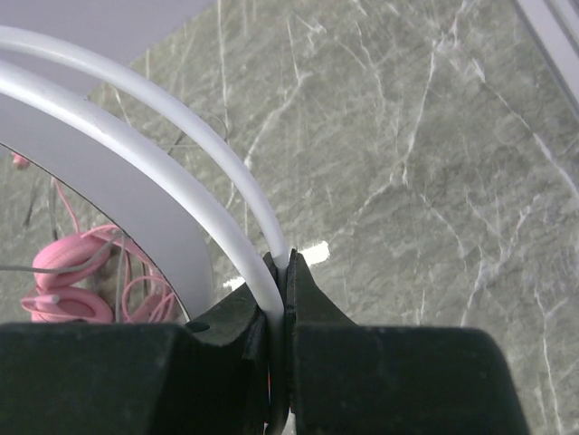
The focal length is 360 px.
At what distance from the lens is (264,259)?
5.20 inches

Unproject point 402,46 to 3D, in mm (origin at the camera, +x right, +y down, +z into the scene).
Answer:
(132, -210, 439)

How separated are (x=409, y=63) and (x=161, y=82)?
1.282 ft

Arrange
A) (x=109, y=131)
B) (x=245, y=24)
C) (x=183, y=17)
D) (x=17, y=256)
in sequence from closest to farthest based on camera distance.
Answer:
(x=109, y=131) → (x=245, y=24) → (x=183, y=17) → (x=17, y=256)

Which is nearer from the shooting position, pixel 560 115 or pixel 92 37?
pixel 560 115

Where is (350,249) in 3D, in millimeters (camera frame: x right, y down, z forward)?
(67, 42, 442)

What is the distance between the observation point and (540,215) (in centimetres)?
37.0

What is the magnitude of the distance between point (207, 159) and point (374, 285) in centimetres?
30.1

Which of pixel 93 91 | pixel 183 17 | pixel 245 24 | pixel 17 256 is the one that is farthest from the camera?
pixel 17 256

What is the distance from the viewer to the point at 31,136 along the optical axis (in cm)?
9.4

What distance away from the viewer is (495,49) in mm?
400

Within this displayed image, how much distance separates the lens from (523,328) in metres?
0.37

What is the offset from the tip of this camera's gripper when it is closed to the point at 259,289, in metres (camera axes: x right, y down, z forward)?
(-0.005, 0.001, -0.053)

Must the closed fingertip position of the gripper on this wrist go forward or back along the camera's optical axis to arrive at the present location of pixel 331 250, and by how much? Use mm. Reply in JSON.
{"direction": "forward", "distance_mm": 301}

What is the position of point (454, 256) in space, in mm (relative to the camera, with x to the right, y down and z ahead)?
(178, 45, 397)

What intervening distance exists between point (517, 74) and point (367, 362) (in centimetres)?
46.1

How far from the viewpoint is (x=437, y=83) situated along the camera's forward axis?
42.0cm

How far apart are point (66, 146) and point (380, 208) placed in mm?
373

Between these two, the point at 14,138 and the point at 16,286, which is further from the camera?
the point at 16,286

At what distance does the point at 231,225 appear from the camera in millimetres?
94

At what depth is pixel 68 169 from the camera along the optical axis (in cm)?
10.0

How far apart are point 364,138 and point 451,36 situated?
155 millimetres

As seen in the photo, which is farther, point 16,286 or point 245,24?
point 16,286

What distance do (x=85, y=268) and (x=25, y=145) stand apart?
53.0 cm

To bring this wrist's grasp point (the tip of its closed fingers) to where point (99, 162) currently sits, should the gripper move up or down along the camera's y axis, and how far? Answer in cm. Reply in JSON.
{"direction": "up", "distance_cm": 3.4}

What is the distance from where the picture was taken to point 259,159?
0.50m

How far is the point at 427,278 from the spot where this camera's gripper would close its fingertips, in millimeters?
305
